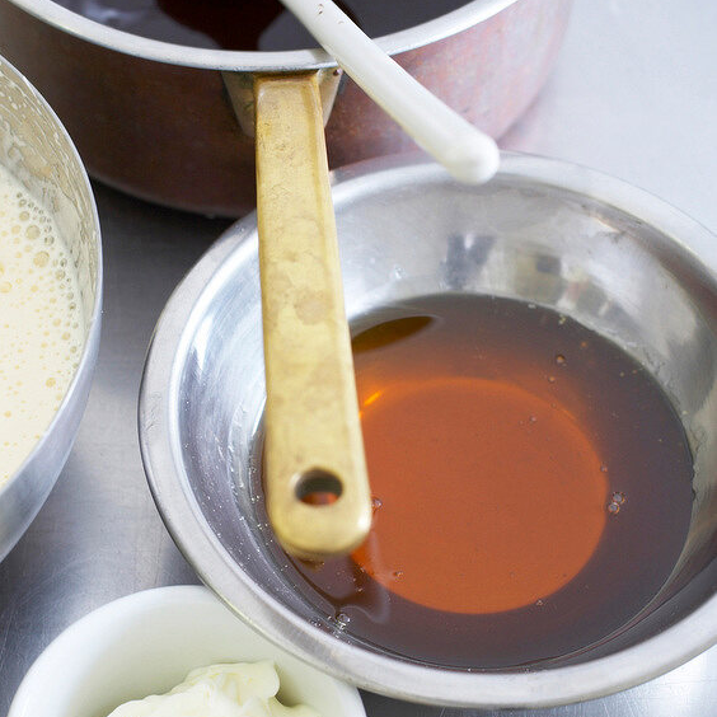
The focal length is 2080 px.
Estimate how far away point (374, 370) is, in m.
0.53
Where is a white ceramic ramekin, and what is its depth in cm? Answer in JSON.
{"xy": [150, 668], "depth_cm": 48.2}
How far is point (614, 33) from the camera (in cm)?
62.6
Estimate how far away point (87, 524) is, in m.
0.54
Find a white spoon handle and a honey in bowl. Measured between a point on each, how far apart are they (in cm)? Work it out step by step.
White spoon handle: pixel (376, 69), depth ~ 49.0 cm
Honey in bowl: pixel (506, 487), depth ~ 50.9 cm
Difference in the image plane ~ 10.4 cm
Depth difference = 50.9 - 49.0 = 1.9 cm
Total distance = sqrt(difference in the image plane**2 + depth difference**2) = sqrt(10.4**2 + 1.9**2) = 10.6 cm
